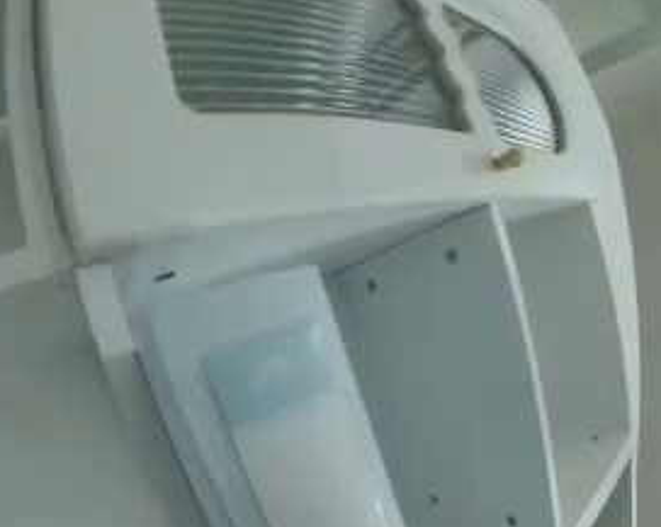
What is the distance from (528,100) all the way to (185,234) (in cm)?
45.7

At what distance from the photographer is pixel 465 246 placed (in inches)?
13.88

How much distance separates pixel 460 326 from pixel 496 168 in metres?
0.158

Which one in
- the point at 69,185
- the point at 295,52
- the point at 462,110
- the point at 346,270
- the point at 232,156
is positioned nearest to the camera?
the point at 69,185

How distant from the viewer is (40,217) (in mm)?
138

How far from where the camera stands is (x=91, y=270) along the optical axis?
0.487 feet

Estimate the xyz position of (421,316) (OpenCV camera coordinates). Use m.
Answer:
(0.103, 0.058, 0.408)

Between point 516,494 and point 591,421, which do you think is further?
point 591,421

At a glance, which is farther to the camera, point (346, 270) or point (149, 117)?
point (346, 270)

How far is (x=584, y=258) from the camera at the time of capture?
1.712 feet

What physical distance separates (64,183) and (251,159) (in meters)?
0.087

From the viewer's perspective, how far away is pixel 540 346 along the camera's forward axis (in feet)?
1.915

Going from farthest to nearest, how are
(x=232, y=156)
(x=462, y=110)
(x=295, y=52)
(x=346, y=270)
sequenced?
(x=346, y=270) → (x=462, y=110) → (x=295, y=52) → (x=232, y=156)

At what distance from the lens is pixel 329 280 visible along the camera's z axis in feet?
1.651

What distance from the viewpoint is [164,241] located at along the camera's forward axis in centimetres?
16.3

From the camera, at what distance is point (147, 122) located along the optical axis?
0.539 feet

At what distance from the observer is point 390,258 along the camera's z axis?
0.434 m

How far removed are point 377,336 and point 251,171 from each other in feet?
1.089

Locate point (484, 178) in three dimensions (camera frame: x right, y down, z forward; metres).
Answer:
(0.128, -0.076, 0.309)

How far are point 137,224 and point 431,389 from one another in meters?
0.367

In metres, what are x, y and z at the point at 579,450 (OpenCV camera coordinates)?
(0.411, 0.277, 0.471)

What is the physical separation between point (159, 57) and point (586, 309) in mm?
623

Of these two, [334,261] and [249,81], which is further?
[334,261]
